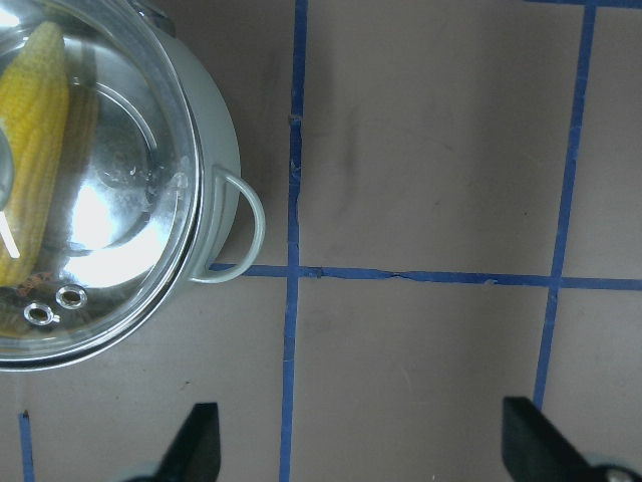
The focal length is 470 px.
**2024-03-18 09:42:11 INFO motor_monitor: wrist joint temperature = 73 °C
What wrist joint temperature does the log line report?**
73 °C

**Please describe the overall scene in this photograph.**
A pale pot with a transparent lid stands at the upper left, with a yellow ear of corn visible in it. The surface beneath is greyish brown and is divided into a grid by blue lines. Dark gripper fingers appear at the lower edge of the view.

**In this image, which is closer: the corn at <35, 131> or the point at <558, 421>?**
Going with the corn at <35, 131>.

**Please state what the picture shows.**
The picture shows a covered pot with corn visible through its clear lid, resting on a surface marked with blue lines, with dark gripper tips at the bottom edge.

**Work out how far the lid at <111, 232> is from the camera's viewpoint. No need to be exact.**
Estimated at 35 cm.

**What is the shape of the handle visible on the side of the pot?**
A curved loop

